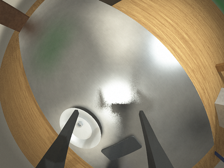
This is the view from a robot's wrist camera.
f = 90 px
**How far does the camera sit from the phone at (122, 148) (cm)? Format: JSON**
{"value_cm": 25.1}

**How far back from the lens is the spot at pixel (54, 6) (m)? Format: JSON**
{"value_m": 0.317}

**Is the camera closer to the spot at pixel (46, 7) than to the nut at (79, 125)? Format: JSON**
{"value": false}

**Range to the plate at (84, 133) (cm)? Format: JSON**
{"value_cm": 27.4}

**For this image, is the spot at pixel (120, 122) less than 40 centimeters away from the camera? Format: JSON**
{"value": true}

